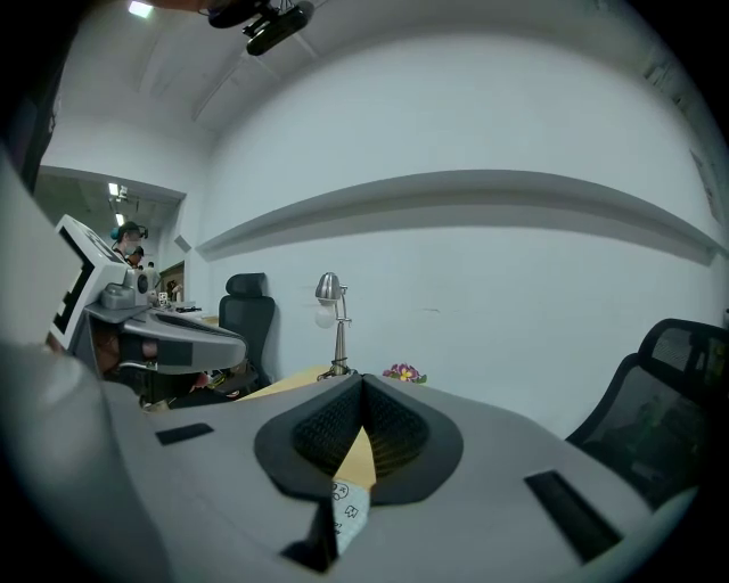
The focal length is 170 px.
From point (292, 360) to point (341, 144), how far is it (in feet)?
4.122

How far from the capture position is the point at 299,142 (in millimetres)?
799

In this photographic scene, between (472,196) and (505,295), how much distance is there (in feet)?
1.410

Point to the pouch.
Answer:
(347, 511)

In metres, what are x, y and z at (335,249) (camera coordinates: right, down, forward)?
(-0.140, -0.204, 0.872)

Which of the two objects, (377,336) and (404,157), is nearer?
(404,157)

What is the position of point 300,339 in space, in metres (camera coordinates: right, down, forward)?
(-0.375, 0.306, 0.980)

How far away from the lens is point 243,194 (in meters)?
1.027

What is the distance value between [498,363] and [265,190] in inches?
59.63

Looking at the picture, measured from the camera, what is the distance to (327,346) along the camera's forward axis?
0.899 m

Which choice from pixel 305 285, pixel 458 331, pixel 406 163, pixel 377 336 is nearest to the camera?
pixel 406 163

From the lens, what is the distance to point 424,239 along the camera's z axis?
0.692m

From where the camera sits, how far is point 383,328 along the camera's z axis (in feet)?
2.523

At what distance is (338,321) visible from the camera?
55.5 cm

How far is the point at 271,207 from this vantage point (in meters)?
0.864

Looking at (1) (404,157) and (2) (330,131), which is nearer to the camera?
(1) (404,157)

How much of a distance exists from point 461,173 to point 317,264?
0.791 metres

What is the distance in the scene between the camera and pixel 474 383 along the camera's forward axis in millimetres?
602
